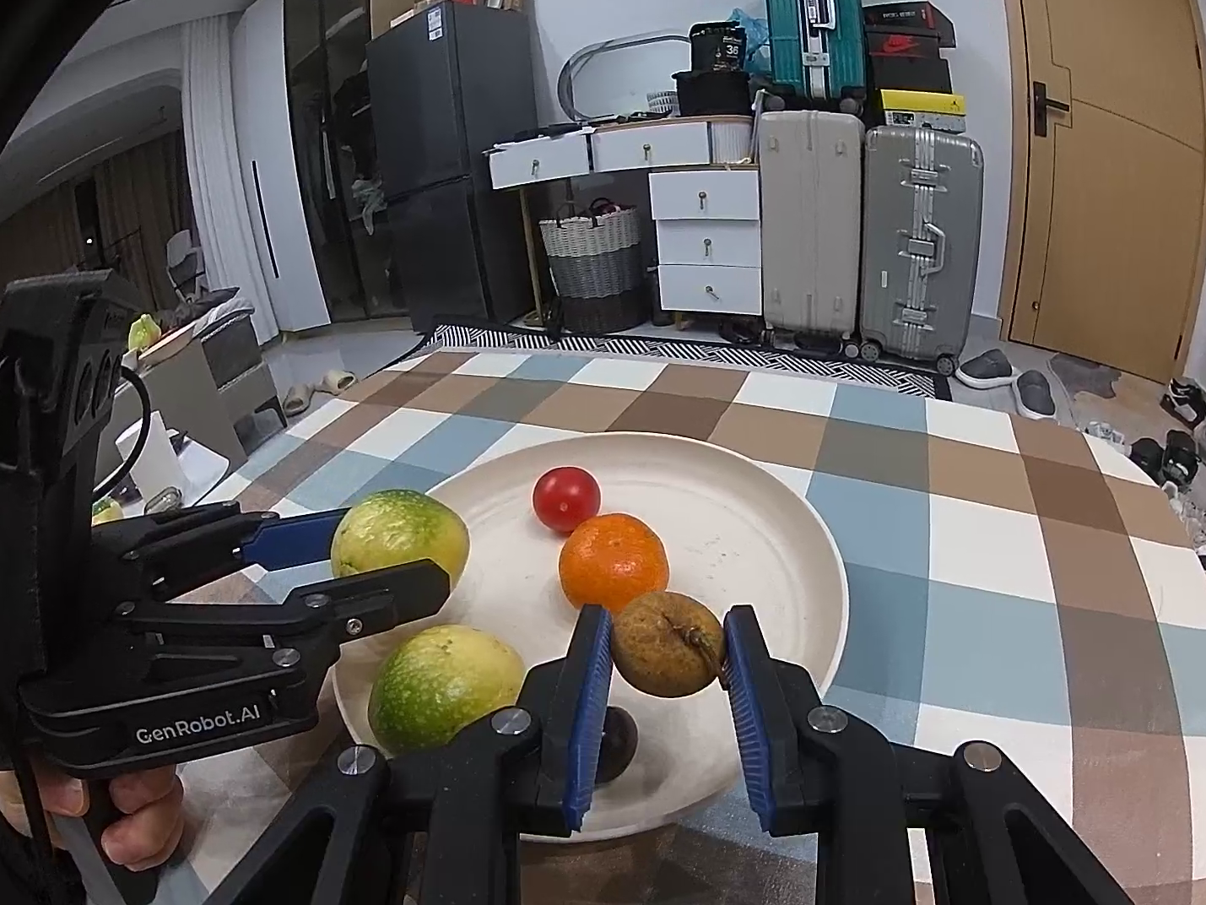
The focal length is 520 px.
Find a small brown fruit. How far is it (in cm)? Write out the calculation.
Location: (667, 639)
Edges: (668, 592), (668, 696)
Apparent span = 696 − 592 = 104 px
True span ≈ 2.4 cm
Depth = focal length × true span ÷ apparent span = 520 × 2.4 ÷ 104 = 12.0 cm
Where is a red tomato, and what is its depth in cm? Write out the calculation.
Location: (564, 495)
Edges: (538, 517), (592, 478)
Apparent span = √((592 − 538)² + (517 − 478)²) = 67 px
True span ≈ 3.0 cm
Depth = focal length × true span ÷ apparent span = 520 × 3.0 ÷ 67 = 23.3 cm
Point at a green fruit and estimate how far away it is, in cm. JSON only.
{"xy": [446, 678], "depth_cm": 12.5}
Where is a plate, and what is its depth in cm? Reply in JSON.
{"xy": [737, 533], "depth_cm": 22.8}
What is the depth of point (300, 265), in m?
2.19
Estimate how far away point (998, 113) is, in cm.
115.4
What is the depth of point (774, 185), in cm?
127.7
